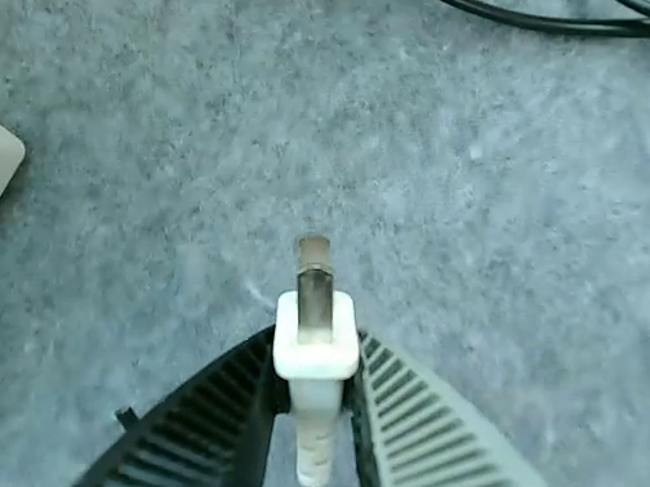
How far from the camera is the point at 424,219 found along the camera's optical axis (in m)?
0.18

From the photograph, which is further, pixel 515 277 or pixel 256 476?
pixel 515 277

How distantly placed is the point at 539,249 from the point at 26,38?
169 mm

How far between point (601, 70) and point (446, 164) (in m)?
0.05

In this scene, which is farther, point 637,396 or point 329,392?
point 637,396

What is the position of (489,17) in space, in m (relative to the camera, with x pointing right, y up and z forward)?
(0.047, 0.064, 0.167)

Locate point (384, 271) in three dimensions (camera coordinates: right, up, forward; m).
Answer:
(0.019, -0.009, 0.180)

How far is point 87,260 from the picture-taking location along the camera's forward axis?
0.19 meters

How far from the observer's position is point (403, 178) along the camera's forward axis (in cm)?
17.6

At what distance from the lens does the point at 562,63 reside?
0.17 meters

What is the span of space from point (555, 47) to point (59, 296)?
17.1 cm

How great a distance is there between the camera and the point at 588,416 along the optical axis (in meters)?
0.18

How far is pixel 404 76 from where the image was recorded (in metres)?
0.17

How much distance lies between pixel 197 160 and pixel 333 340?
3.50 inches

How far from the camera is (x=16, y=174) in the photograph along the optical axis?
0.623 feet

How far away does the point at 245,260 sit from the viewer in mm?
184

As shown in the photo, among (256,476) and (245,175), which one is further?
(245,175)

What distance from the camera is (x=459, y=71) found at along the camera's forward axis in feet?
0.56

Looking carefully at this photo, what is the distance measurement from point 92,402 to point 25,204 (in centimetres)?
6.9

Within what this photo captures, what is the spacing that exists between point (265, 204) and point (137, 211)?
0.04 meters

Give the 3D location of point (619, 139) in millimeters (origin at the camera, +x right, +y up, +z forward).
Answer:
(85, 30, 169)
